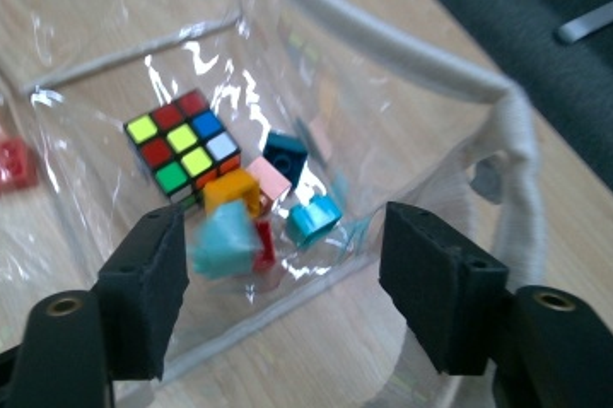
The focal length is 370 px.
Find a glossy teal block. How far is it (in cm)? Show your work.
Location: (313, 217)
Endpoints: (289, 234), (334, 203)
Apparent size = sqrt((334 - 289)^2 + (234 - 203)^2) = 55 px
Real size ≈ 3.9 cm
Distance = focal length * real size / apparent size = 370 * 3.9 / 55 = 26.2 cm
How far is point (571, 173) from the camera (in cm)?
33.1
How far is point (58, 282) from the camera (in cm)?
25.2
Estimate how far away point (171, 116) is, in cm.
23.7
